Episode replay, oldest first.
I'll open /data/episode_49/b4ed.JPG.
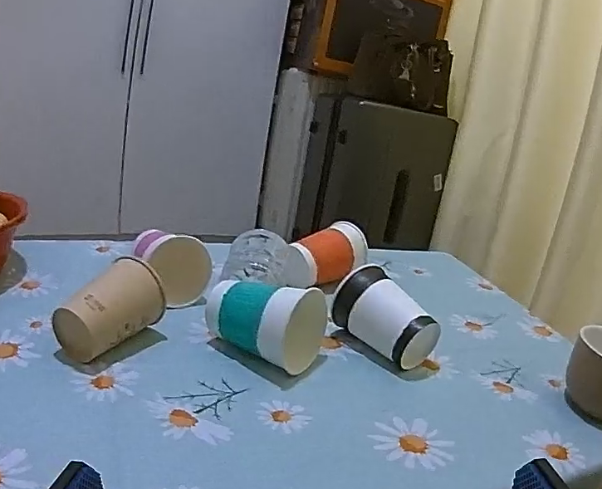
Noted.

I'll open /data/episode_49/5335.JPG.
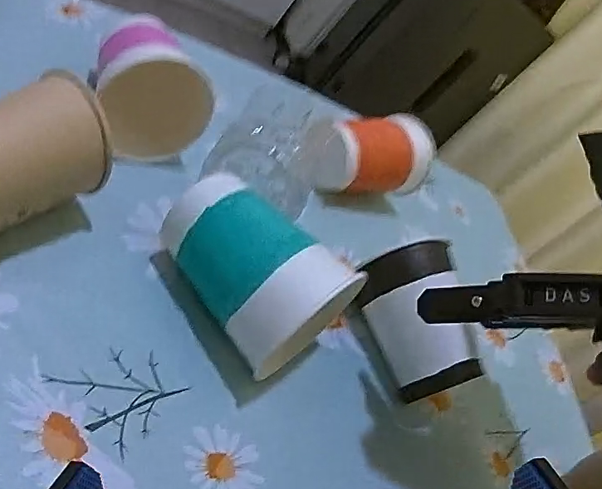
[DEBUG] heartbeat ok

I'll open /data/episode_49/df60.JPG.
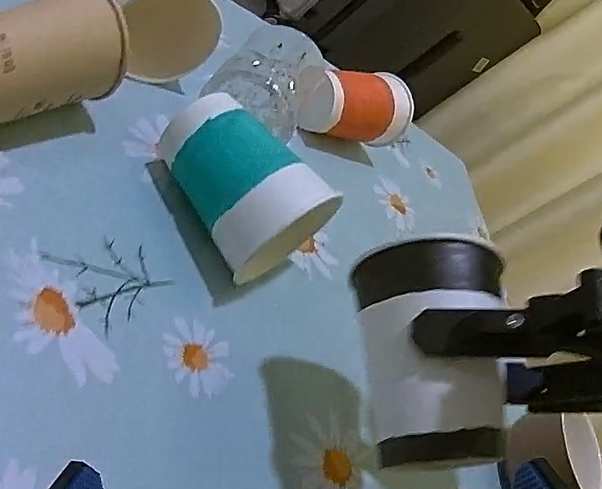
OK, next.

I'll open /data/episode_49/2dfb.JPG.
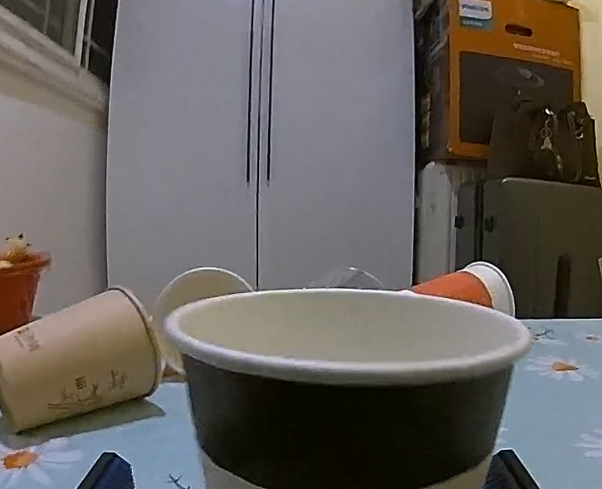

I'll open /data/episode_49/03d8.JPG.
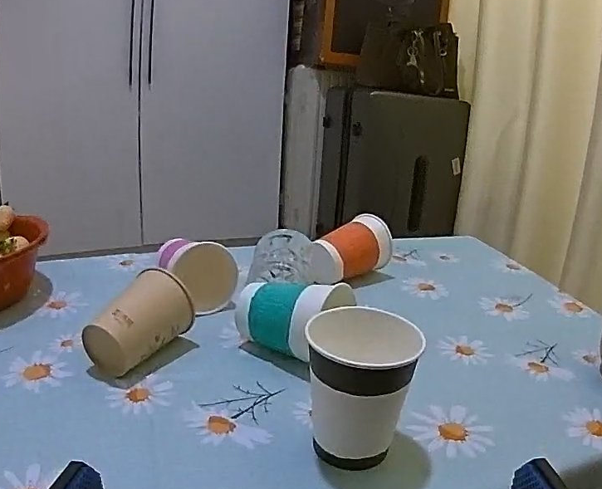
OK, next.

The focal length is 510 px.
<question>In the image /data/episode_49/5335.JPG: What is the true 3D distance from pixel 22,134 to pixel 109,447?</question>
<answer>Around 14.1 cm, point to point.</answer>
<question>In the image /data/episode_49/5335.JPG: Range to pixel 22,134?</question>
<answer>About 19.7 cm.</answer>
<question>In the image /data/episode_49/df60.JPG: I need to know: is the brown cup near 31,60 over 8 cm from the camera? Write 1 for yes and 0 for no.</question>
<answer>1</answer>
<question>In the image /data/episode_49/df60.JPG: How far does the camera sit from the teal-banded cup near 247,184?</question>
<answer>25.5 cm from the camera.</answer>
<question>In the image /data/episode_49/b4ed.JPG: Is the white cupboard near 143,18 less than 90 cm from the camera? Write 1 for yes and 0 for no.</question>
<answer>0</answer>
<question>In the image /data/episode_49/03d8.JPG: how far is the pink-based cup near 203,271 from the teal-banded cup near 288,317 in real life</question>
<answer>Roughly 13.2 cm.</answer>
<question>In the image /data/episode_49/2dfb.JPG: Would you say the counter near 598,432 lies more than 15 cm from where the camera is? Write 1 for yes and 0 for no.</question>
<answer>1</answer>
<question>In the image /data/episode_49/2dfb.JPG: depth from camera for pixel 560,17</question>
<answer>That's 130.1 cm.</answer>
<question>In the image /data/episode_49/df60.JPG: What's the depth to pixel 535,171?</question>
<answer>Roughly 111.9 cm from the viewpoint.</answer>
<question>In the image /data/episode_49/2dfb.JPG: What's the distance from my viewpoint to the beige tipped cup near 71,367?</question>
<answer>I'd say 24.0 cm.</answer>
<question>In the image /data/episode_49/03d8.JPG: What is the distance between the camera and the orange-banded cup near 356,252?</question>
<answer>That's 59.8 cm.</answer>
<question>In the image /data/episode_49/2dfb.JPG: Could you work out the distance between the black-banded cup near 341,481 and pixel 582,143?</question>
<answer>It's about 136.6 cm.</answer>
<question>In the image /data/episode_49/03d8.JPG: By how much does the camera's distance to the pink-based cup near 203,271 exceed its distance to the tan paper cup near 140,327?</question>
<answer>Something like 10.9 cm.</answer>
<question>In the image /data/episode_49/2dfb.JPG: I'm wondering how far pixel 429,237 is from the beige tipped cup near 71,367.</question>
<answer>The distance is about 143.9 cm.</answer>
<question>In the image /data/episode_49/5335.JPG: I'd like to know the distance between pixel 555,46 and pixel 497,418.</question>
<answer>About 110.5 cm, straight-line.</answer>
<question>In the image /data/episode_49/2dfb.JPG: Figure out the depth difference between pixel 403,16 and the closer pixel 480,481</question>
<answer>151.9 cm.</answer>
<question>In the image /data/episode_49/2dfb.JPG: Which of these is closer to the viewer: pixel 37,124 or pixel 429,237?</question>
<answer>Pixel 37,124 is closer.</answer>
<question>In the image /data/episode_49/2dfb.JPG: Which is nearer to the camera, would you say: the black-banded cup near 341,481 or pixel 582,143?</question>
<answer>Closer: the black-banded cup near 341,481</answer>
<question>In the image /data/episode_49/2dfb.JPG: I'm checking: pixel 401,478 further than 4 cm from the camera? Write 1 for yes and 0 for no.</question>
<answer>1</answer>
